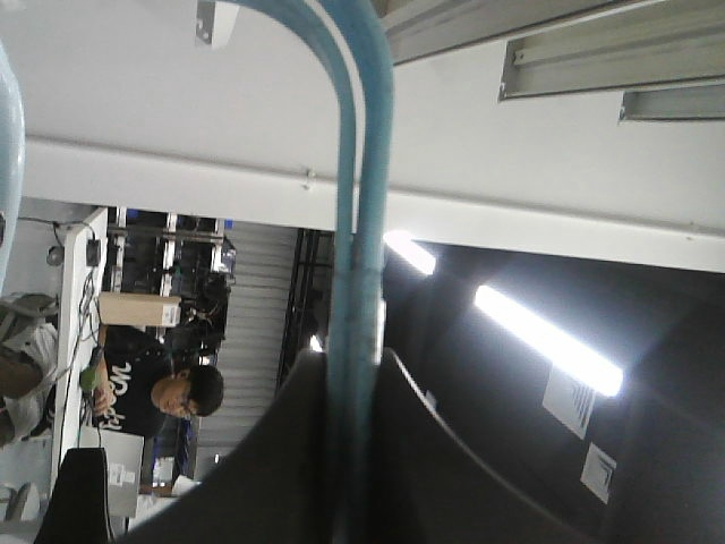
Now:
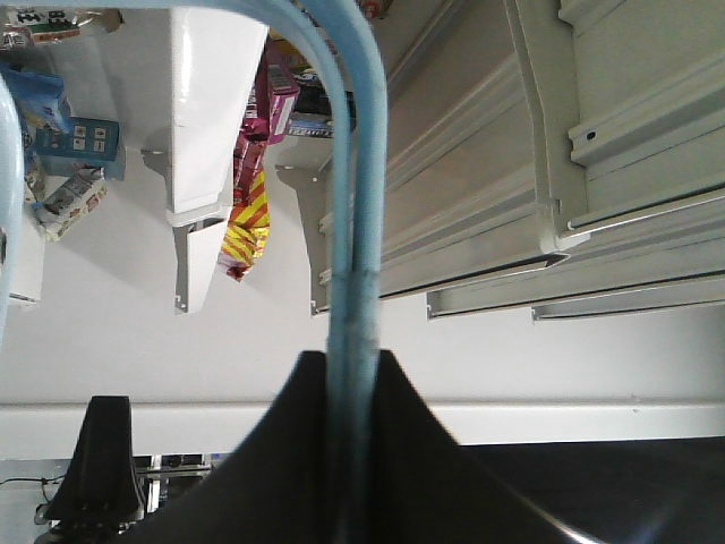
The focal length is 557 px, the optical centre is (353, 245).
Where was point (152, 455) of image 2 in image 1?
[168, 213]
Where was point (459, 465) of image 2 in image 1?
on the gripper
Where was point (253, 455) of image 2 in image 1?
on the gripper
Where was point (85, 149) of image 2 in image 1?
out of view
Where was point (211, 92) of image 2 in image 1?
out of view
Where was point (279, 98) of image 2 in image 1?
out of view
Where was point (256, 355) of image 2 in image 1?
[287, 120]
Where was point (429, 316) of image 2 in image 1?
[501, 98]
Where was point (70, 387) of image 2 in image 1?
[74, 124]
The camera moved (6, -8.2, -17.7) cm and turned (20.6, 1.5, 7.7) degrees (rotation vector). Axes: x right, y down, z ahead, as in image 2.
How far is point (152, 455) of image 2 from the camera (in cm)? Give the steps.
Match in image 1: (168, 213)
Lens distortion: small
With the camera's turn undone = (168, 213) rotated by (-20.6, -1.5, -7.7) degrees = (152, 447)
Shift in y = 447 - 455 = -8 px, too small to triangulate
Depth by eye: about 126.6 cm
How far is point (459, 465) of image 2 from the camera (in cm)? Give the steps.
Match in image 1: it moves with the camera, so can't triangulate
Depth by eye: about 7.9 cm
